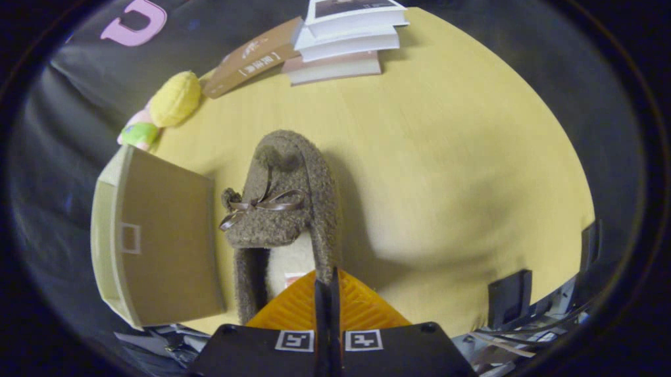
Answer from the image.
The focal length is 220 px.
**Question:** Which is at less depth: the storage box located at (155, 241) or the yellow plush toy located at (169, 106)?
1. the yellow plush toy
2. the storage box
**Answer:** 2. the storage box

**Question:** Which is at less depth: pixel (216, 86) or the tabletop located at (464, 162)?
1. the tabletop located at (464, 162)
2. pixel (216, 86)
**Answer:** 1. the tabletop located at (464, 162)

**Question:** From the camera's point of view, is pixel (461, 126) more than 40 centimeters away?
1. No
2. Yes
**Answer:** 1. No

